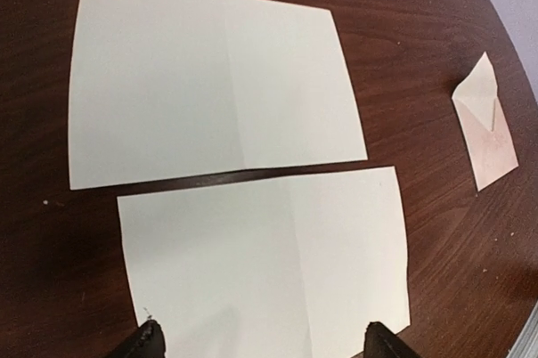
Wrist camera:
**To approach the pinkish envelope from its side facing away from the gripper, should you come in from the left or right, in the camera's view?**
right

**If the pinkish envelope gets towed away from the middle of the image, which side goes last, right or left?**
left

